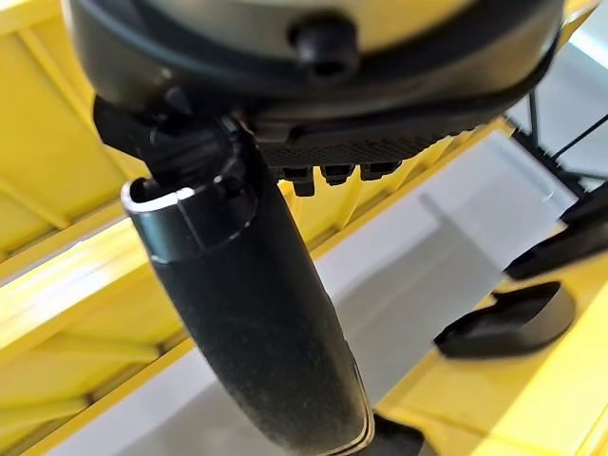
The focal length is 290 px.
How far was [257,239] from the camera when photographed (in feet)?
0.207

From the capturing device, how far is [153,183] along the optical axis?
2.55 inches

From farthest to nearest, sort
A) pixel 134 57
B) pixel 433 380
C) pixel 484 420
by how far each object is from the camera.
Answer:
pixel 433 380 → pixel 484 420 → pixel 134 57

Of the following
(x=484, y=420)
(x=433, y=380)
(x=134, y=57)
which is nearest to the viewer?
(x=134, y=57)

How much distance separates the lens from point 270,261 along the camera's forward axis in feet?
0.214

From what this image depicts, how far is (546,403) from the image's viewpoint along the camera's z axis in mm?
311

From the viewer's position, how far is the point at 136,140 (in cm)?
6.1

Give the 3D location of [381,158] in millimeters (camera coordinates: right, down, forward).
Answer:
(20, -20, 75)

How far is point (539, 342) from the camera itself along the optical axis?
1.306 ft

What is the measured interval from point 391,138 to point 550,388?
418 mm

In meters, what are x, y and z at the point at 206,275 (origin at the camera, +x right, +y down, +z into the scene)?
(-0.022, 0.008, 0.063)

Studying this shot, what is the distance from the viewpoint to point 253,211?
0.202 feet

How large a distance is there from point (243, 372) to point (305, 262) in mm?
33

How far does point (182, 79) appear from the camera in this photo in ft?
0.161

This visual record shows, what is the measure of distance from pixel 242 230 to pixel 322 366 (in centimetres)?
4.4

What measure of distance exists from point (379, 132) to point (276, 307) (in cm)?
4.6

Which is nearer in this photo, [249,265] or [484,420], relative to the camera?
[249,265]

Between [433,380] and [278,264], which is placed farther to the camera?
[433,380]

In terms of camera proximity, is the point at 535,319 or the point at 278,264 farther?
the point at 535,319

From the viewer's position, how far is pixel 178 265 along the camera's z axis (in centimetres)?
6.2

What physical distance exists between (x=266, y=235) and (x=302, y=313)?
2.2 centimetres

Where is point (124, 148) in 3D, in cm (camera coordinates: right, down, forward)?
(-3.9, -1.9, 6.3)
